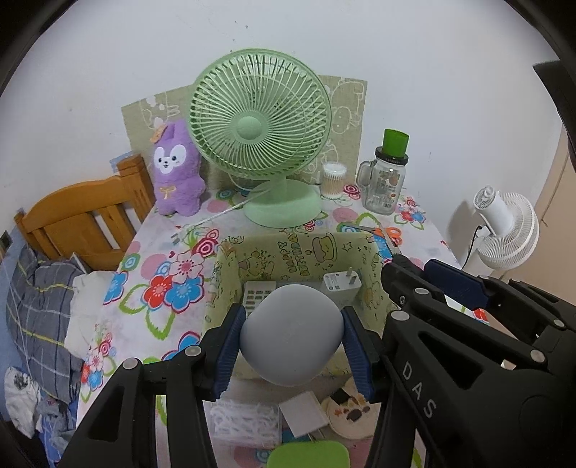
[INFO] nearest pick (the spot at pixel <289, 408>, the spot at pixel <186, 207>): The spot at pixel <289, 408>
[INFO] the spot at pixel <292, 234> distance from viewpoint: 28.1 cm
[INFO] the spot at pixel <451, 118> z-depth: 42.3 cm
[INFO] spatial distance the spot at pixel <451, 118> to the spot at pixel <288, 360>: 71.6 cm
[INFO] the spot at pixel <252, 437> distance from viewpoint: 18.0 cm
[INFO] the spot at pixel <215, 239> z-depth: 42.4 cm
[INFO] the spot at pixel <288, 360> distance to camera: 9.4 cm
